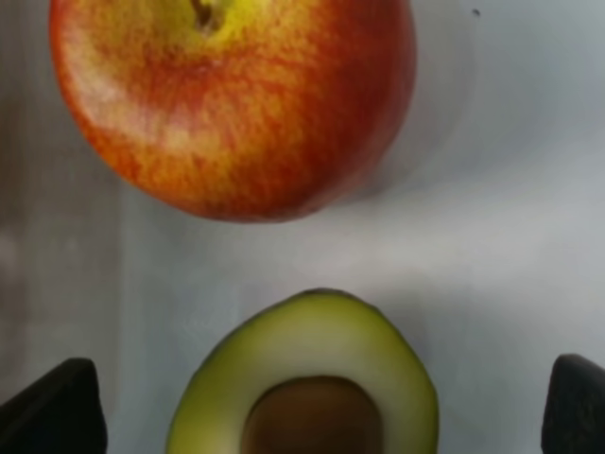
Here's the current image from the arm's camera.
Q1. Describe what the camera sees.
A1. A red and yellow apple and a halved avocado with a brown pit sit on a pale surface. There is a blurry brownish area along the left side. Two dark gripper fingertips show at the lower left and lower right edges.

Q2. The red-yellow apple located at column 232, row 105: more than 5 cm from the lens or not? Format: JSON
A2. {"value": true}

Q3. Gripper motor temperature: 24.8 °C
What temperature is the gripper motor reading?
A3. The gripper motor reads 24.8 °C.

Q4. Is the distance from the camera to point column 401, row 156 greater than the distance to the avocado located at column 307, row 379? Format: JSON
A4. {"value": true}

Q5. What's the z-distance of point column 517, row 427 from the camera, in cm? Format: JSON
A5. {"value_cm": 16.2}

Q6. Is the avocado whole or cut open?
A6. Cut open.

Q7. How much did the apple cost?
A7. Can't tell from the photo.

